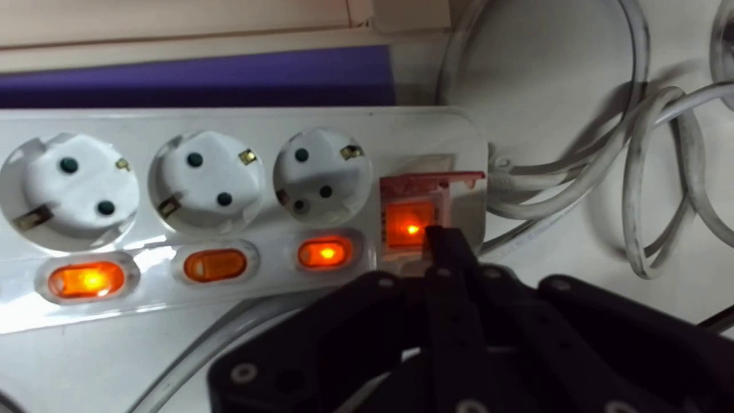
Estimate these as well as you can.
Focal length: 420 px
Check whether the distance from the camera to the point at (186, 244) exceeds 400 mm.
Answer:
No
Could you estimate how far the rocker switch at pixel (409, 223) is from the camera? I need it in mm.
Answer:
About 183 mm
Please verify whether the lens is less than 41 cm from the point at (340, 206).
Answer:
Yes
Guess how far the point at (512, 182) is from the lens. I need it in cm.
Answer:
About 21.8 cm
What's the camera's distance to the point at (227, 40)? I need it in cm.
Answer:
About 15.6 cm
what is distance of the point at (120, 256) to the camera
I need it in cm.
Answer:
About 14.8 cm
